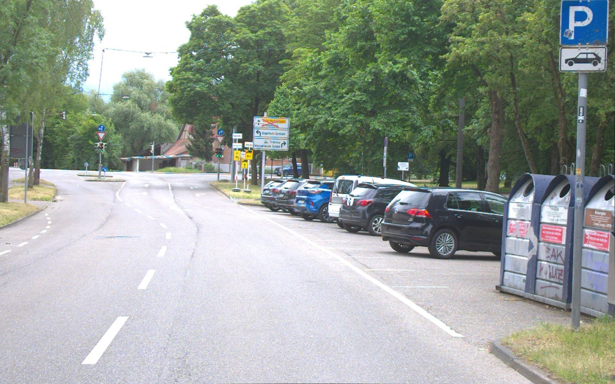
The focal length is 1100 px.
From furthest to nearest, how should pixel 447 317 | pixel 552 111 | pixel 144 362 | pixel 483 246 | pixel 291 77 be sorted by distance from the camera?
1. pixel 291 77
2. pixel 552 111
3. pixel 483 246
4. pixel 447 317
5. pixel 144 362

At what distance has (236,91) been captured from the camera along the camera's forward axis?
7824 cm

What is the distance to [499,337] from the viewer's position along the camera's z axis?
11.0 metres

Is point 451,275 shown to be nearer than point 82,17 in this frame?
Yes

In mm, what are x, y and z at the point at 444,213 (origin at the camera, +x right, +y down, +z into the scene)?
(2799, 512, 22039)

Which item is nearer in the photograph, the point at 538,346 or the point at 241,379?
the point at 241,379

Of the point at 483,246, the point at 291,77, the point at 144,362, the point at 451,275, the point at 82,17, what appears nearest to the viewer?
the point at 144,362

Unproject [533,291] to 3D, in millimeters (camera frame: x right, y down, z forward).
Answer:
(3028, 1363, 14560)

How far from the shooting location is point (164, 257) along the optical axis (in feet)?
68.6

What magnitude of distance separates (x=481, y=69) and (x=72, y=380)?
28.2 metres

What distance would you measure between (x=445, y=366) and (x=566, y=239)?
5.06 m

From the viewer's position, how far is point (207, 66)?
79.2m

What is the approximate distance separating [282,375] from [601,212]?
18.9ft

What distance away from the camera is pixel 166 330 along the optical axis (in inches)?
442

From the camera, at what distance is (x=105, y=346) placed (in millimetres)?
10196

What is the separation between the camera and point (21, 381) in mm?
8329

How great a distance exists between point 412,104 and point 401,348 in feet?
136

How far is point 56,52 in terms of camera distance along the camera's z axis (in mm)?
39971

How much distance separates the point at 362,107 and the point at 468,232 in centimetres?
2941

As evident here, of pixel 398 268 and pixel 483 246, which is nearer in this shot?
pixel 398 268

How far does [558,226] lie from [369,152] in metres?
37.3

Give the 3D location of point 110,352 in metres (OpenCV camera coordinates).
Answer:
(-1.73, 1.46, 9.78)

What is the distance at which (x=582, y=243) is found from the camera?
43.2 feet
